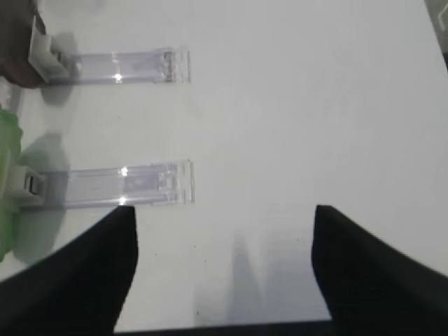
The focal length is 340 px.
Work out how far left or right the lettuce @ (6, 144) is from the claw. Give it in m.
The TCP must translate sideways to align with the lettuce @ (6, 144), by 0.169 meters left.
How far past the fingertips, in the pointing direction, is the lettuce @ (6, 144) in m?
Along the tool axis, the lettuce @ (6, 144) sits beyond the tool tip by 0.150 meters.
